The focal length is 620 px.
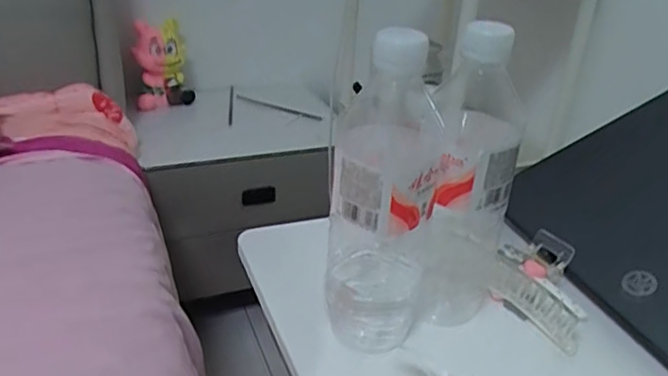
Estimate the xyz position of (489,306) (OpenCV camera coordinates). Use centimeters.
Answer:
(12.6, 9.5, 49.9)

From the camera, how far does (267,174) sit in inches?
50.75

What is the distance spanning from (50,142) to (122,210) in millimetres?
196

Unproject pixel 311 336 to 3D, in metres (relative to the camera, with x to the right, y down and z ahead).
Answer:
(-0.026, 0.171, 0.712)

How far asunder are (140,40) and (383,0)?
69.0 cm

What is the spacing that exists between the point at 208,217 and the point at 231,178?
91 millimetres

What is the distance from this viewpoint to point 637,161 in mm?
656

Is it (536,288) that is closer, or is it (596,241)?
(536,288)

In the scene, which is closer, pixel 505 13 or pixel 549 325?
pixel 549 325

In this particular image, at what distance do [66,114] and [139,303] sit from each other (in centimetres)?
52.4

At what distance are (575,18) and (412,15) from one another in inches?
13.30

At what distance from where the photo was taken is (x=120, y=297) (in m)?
0.719

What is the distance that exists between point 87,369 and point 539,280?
472 mm

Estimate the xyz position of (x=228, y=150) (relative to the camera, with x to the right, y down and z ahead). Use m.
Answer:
(-0.249, -0.088, 1.462)

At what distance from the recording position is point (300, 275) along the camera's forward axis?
0.652m

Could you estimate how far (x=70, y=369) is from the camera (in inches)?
26.02

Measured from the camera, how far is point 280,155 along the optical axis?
129.3cm

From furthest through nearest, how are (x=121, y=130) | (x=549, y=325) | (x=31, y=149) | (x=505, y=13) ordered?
(x=121, y=130), (x=31, y=149), (x=505, y=13), (x=549, y=325)

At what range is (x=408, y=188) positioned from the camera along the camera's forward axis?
38.2 cm

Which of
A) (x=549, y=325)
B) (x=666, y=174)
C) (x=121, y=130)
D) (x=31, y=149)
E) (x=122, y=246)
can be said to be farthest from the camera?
(x=121, y=130)

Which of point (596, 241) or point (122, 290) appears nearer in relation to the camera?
point (596, 241)

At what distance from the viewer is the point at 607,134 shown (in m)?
0.652

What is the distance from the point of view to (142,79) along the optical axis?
1.395 m
